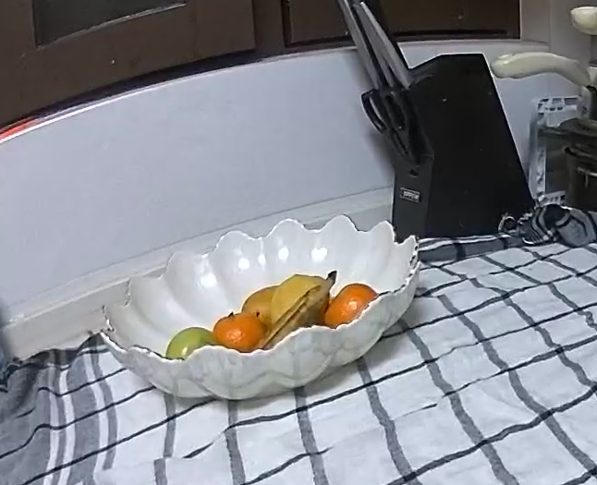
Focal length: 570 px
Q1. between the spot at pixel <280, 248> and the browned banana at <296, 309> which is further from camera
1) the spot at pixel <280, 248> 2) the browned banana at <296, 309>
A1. 1

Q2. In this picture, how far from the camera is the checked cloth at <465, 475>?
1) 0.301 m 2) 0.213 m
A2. 1

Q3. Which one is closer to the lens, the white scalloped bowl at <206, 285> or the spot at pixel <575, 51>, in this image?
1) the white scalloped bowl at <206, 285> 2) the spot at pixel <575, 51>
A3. 1

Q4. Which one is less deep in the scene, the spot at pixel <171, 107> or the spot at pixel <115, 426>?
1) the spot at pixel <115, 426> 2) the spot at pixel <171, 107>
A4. 1

